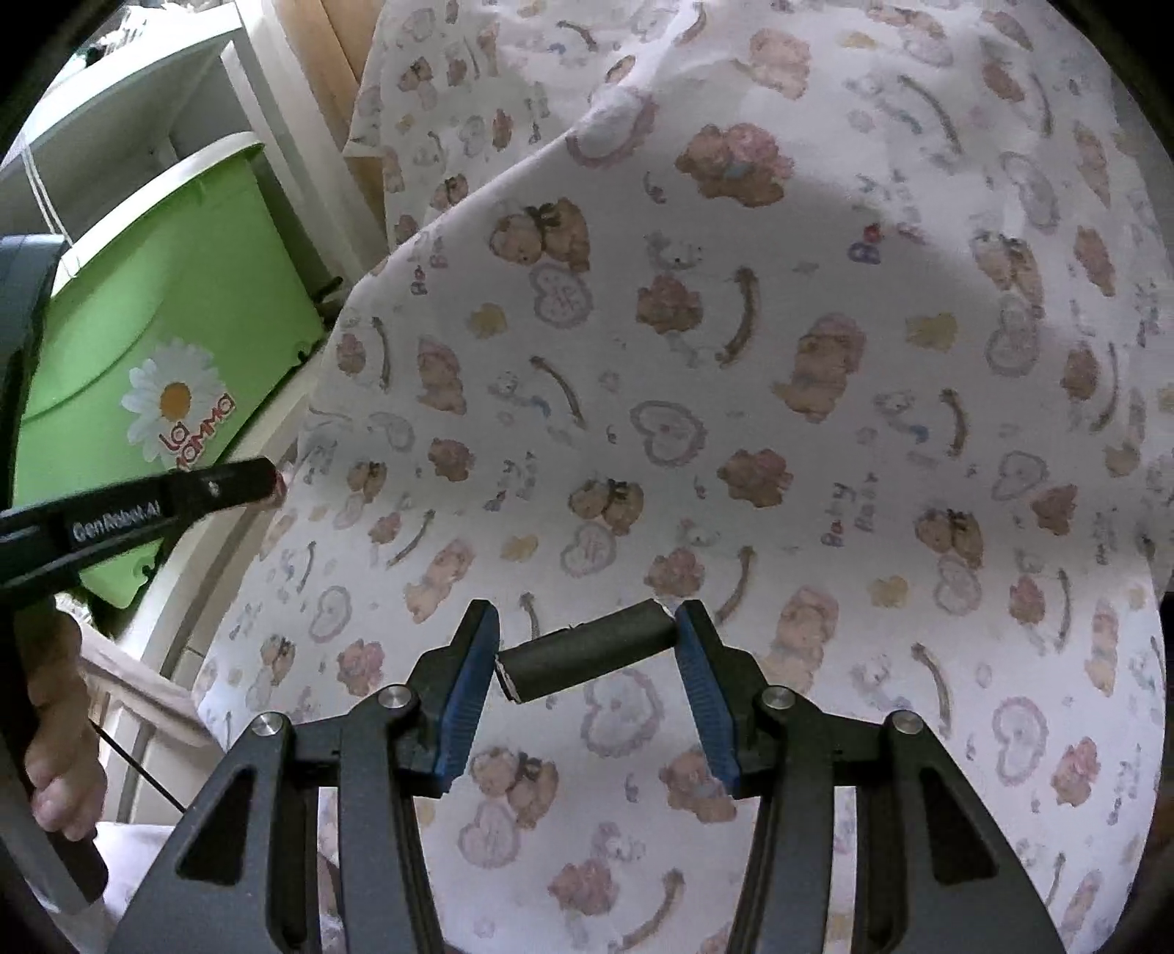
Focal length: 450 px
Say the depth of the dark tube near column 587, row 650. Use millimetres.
~109 millimetres
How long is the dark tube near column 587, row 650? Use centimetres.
~4.5 centimetres
